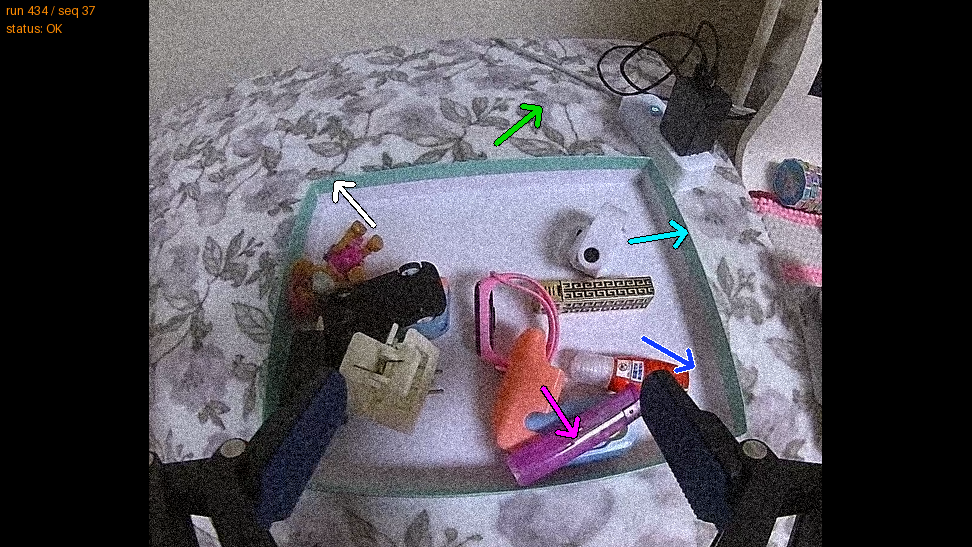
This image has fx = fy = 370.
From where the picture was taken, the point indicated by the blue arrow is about 22.1 centimeters away.
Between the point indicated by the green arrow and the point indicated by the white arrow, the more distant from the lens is the point indicated by the green arrow.
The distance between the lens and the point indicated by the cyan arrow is 24.8 centimeters.
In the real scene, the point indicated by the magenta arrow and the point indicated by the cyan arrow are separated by 17.1 centimeters, point to point.
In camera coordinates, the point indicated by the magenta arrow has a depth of 17.6 centimeters.
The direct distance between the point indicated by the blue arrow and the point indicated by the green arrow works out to 28.7 centimeters.
